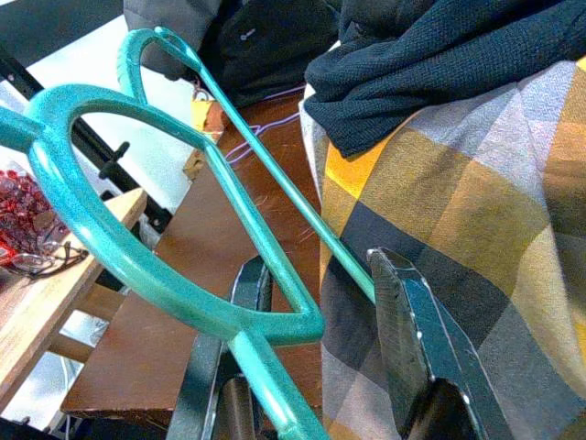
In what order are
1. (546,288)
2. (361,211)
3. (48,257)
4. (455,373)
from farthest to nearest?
(48,257)
(361,211)
(546,288)
(455,373)

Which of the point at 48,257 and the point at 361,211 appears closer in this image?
the point at 361,211

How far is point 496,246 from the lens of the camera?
0.124m

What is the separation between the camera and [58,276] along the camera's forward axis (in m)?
0.503

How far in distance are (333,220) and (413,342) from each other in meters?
0.100

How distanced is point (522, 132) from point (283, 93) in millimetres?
526

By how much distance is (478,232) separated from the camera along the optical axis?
0.128 metres

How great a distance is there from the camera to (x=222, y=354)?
0.070 metres

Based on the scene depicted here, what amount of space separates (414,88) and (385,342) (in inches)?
3.65

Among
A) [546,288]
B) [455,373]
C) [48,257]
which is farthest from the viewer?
[48,257]

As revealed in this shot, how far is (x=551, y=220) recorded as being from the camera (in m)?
0.116

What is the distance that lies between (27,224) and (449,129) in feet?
2.251

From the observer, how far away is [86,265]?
478 mm

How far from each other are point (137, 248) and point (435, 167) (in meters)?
0.108

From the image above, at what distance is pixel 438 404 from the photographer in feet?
0.218

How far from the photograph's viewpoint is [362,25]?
0.566 feet

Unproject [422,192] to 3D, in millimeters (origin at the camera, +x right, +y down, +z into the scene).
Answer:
(47, -10, 139)

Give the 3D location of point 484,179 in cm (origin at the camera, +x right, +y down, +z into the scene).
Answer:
(6.2, -1.3, 12.4)

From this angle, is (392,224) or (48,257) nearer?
(392,224)

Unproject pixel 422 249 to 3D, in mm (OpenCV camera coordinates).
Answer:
(48, 12, 142)

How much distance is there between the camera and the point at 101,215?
6.2 centimetres

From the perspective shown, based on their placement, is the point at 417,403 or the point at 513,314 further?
the point at 513,314
